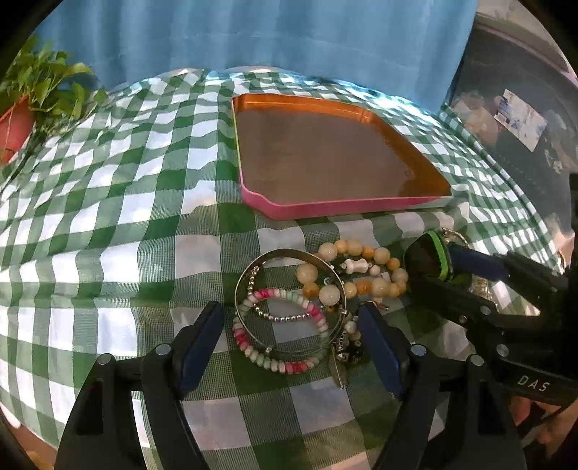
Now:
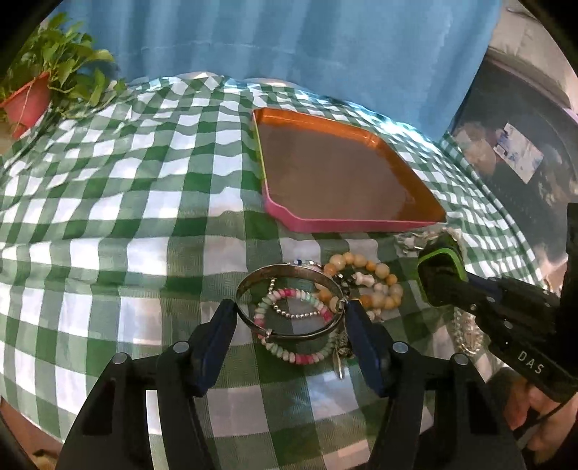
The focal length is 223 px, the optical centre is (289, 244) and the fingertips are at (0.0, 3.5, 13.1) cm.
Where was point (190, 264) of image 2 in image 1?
[162, 267]
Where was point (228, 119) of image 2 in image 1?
[205, 111]
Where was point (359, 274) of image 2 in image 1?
[349, 261]
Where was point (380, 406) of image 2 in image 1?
[381, 415]
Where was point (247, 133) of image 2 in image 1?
[226, 122]
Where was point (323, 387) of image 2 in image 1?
[311, 397]
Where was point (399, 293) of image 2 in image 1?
[404, 277]
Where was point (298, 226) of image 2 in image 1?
[278, 213]
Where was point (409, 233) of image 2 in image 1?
[410, 211]
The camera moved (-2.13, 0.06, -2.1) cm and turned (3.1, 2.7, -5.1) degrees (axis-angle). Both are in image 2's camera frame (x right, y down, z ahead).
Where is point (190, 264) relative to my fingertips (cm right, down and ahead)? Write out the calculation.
Same point in image 1: (162, 267)
Lens distortion: too large to triangulate
Estimated depth ≈ 14.4 cm
Right of the camera ≈ -6.9 cm
Down from the camera ≈ 1.4 cm
From the fingertips = (right, down, depth) - fingertips = (-6.9, 1.4, 14.4) - (0.0, 3.5, 13.1) = (-6.9, -2.1, 1.3) cm
Between the fingers? no
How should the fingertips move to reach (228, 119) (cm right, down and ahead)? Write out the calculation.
Same point in image 1: (205, 111)
Lens distortion: too large to triangulate
Estimated depth ≈ 26.8 cm
Right of the camera ≈ -8.6 cm
Down from the camera ≈ -17.4 cm
From the fingertips = (right, down, depth) - fingertips = (-8.6, -17.4, 26.8) - (0.0, 3.5, 13.1) = (-8.6, -20.9, 13.7) cm
Between the fingers? no
